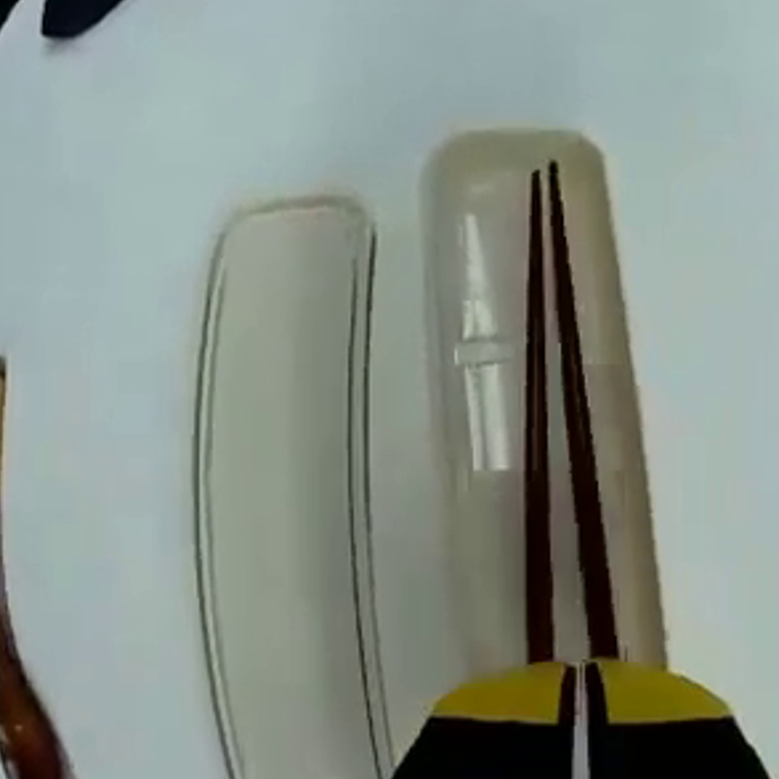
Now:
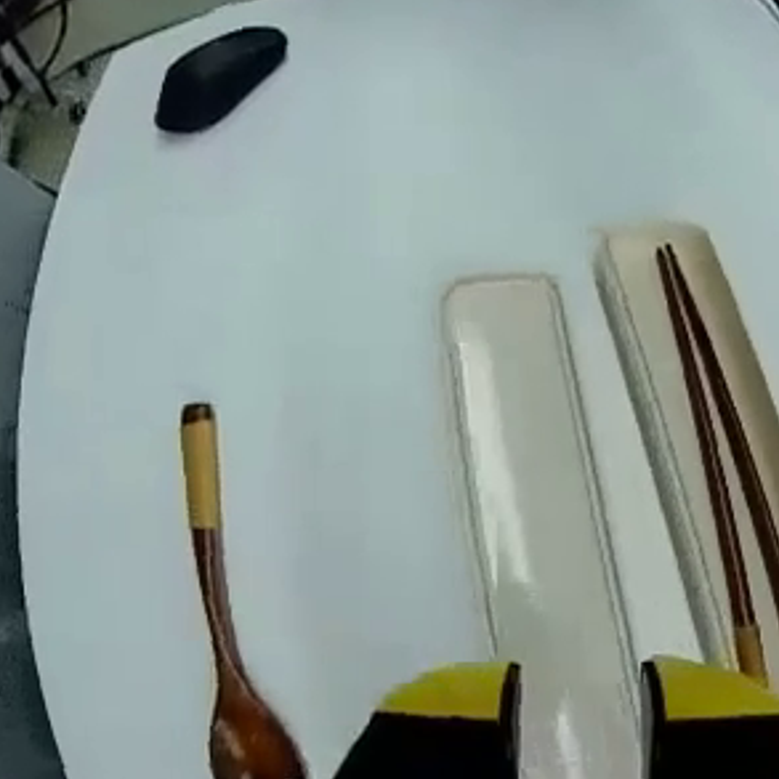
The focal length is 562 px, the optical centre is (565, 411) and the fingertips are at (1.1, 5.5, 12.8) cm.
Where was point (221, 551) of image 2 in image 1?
out of view
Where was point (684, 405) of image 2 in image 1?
[519, 374]
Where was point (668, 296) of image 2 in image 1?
[533, 232]
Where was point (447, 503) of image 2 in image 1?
[182, 487]
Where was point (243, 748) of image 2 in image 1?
[9, 737]
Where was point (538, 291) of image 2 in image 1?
[342, 221]
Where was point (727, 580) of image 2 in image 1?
[527, 598]
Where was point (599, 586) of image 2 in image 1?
[341, 592]
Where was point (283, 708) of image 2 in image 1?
[44, 700]
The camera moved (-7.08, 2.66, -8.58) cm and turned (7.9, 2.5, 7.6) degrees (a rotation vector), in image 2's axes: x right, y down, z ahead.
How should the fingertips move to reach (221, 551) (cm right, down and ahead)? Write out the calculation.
In image 1: out of view, so can't triangulate
Estimated depth ≈ 19.4 cm
Right of the camera ≈ -14.1 cm
Down from the camera ≈ 5.8 cm
Offset = (right, down, depth) - fingertips = (-14.1, 5.8, 19.4) - (1.1, 5.5, 12.8) = (-15.2, 0.3, 6.6) cm
Between the fingers? no
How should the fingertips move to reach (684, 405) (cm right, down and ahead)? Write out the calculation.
In image 1: (519, 374)
Lens distortion: small
With the camera's turn undone = (519, 374) rotated by (-7.9, -2.5, -7.6) degrees = (495, 459)
Parallax in x = 495 - 684 = -189 px
Pixels from centre = 495 - 565 = -70 px
Depth = (focal length · move right - pixels from centre · move ahead) / parallax = (562 · (-7.08) - (-70) · (-8.58)) / (-189) = (-3978.96 - 600.6) / (-189) = -4579.56 / (-189) = 24.2 cm
Right of the camera = (x - centre x) · depth / focal length = (684 - 565) · 24.2 / 562 = 5.1 cm
Down from the camera = (y - centre y) · depth / focal length = (405 - 411) · 24.2 / 562 = -0.3 cm
Offset = (right, down, depth) - fingertips = (5.1, -0.3, 24.2) - (1.1, 5.5, 12.8) = (4.0, -5.8, 11.4) cm
Between the fingers? no
